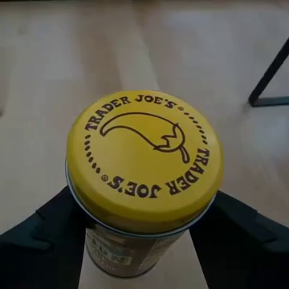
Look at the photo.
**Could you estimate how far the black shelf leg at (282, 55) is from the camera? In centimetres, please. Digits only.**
24.6

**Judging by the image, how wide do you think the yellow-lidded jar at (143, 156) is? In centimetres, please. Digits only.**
4.5

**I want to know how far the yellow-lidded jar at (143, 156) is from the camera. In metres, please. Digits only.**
0.074

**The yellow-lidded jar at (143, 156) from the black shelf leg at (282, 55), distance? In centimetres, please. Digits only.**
24.6

